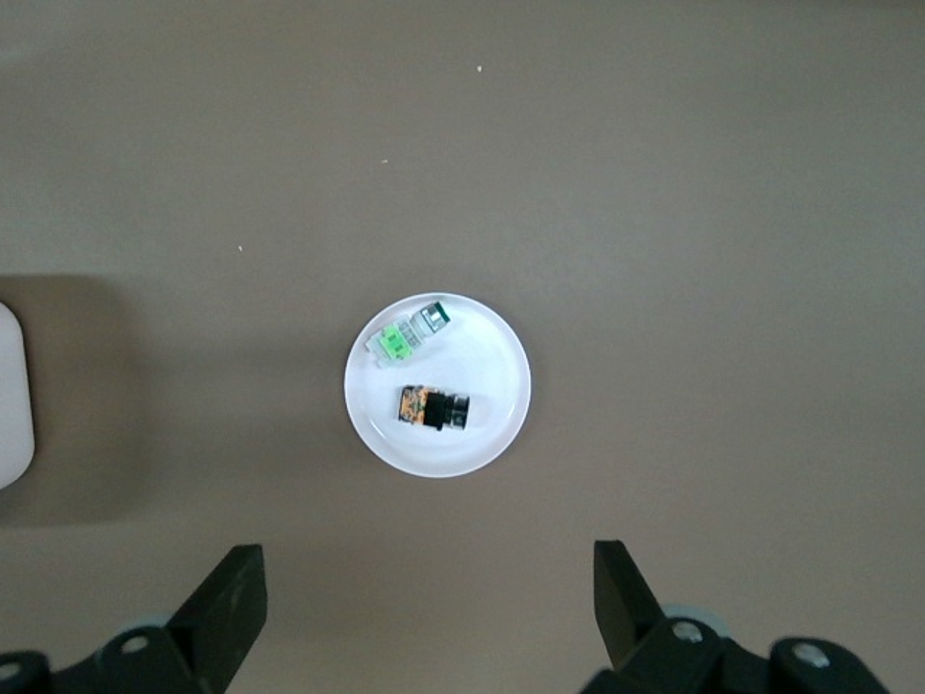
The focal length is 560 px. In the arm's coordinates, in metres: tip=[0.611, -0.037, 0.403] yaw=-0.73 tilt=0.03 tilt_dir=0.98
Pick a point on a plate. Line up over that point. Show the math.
Plate: at (492, 425)
Going straight down, the gripper lands at: (453, 375)
Error right in the image ≈ 0.038 m
Error up in the image ≈ -0.052 m
Image right, in the arm's axes = (cos(yaw), sin(yaw)) = (cos(-0.73), sin(-0.73)) = (0.745, -0.667)
Image up, in the arm's axes = (-sin(yaw), cos(yaw)) = (0.667, 0.745)
Move = error right × image right + error up × image up = 0.038 × (0.745, -0.667) + (-0.052) × (0.667, 0.745) = (-0.006, -0.064) m
New position = tip + move = (0.611, -0.037) + (-0.006, -0.064) = (0.605, -0.101) m
Length of the move = √((-0.006)² + (-0.064)²) = 0.064 m
Lined up already (within 0.02 m)? 0.064 ≥ 0.02, so no
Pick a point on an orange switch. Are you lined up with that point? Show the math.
Orange switch: at (435, 409)
Going straight down, the gripper lands at: (453, 375)
Error right in the image ≈ -0.017 m
Error up in the image ≈ -0.030 m
Image right, in the arm's axes = (cos(yaw), sin(yaw)) = (cos(-0.73), sin(-0.73)) = (0.745, -0.667)
Image up, in the arm's axes = (-sin(yaw), cos(yaw)) = (0.667, 0.745)
Move = error right × image right + error up × image up = -0.017 × (0.745, -0.667) + (-0.030) × (0.667, 0.745) = (-0.033, -0.011) m
New position = tip + move = (0.611, -0.037) + (-0.033, -0.011) = (0.578, -0.048) m
Length of the move = √((-0.033)² + (-0.011)²) = 0.035 m
Lined up (within 0.02 m)? 0.035 ≥ 0.02, so no
